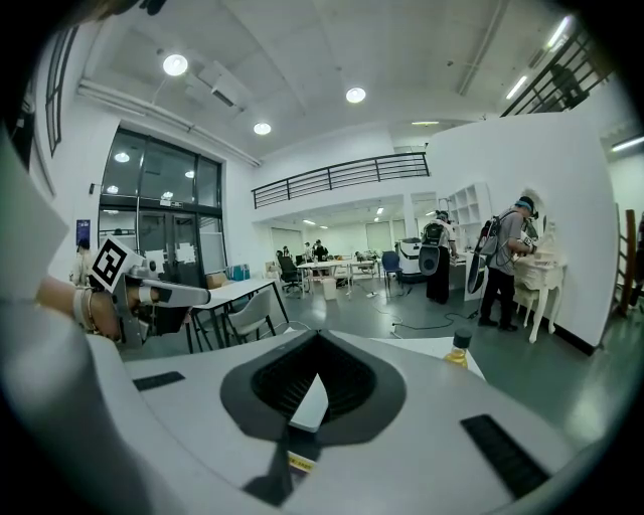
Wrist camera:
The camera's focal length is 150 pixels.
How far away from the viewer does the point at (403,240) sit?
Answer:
11.5 feet
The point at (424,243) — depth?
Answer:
7.1 feet
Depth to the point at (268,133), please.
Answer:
14.4 feet
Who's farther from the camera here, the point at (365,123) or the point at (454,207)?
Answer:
the point at (365,123)
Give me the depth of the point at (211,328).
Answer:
4.6 feet
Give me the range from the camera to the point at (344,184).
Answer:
15.4 feet
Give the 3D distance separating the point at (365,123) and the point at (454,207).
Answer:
13.4 feet
